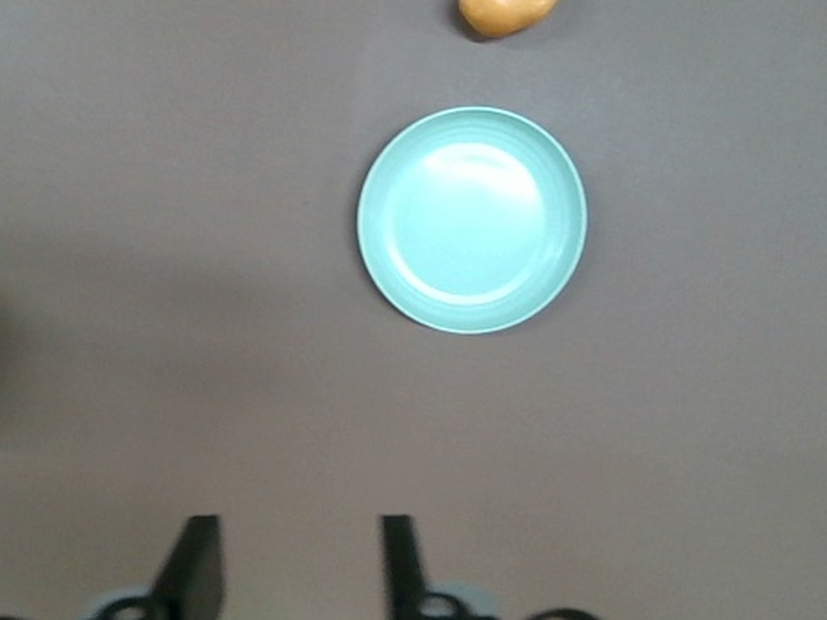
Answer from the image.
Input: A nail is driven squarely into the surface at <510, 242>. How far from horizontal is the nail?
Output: 88°
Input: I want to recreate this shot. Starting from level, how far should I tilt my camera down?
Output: 78°
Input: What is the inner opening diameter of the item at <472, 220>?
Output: 18.2 cm
